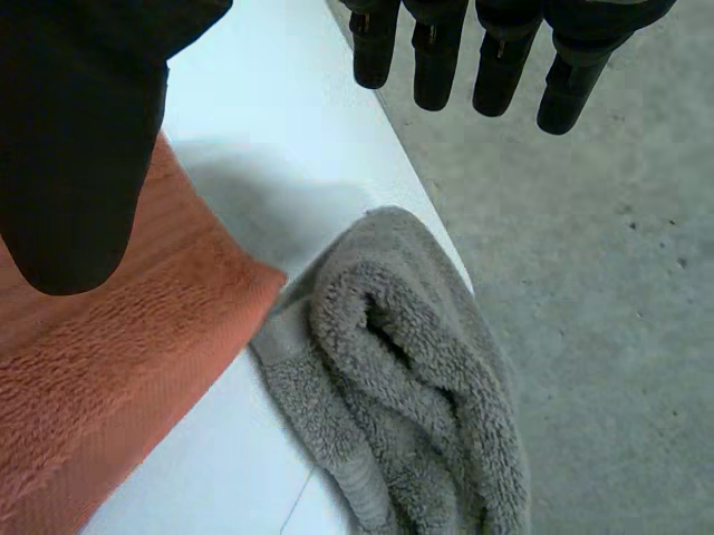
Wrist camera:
Find the distance between pixel <258, 186> and the grey towel at <413, 367>.
5.5 inches.

Which of pixel <623, 188> and pixel <283, 153> is at the front, depth-wise?
Pixel <283, 153>.

What's the z-distance of the grey towel at <413, 367> from the camera?
7.1 inches.

depth of pixel <465, 101>
21.2 inches.

